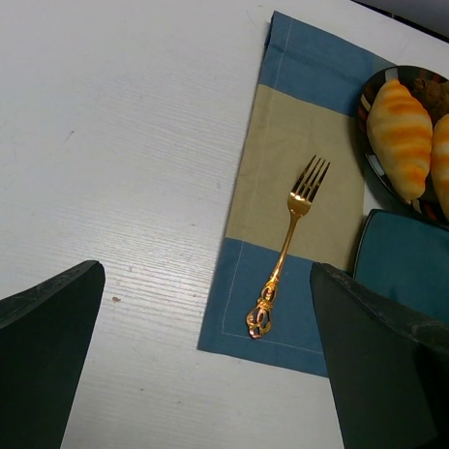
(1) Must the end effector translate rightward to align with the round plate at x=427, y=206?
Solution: yes
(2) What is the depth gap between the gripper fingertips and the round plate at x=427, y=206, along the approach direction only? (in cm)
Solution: 22.1
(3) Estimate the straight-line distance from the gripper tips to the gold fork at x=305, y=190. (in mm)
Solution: 294
